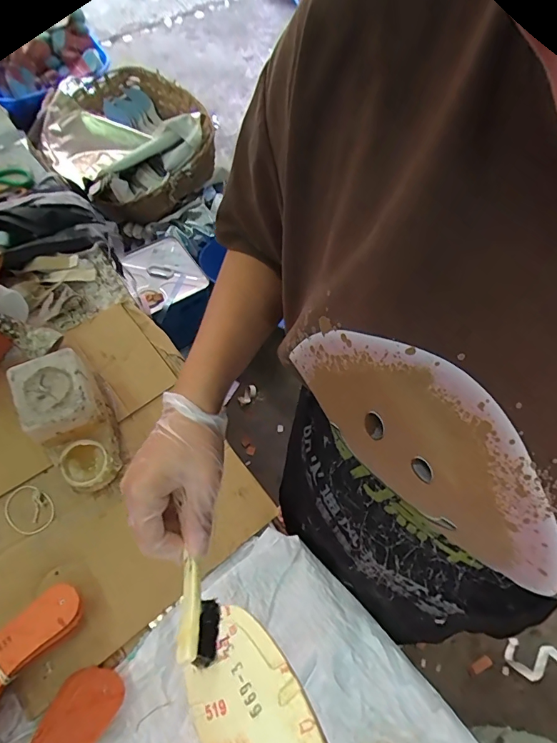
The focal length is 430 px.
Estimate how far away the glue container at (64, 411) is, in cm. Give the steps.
Endpoints: (43, 355), (93, 492)
True span ≈ 23.1 cm
Apparent span = sqrt((93 - 43)^2 + (492 - 355)^2) = 146 px
Depth = focal length * true span / apparent span = 430 * 23.1 / 146 = 68.0 cm
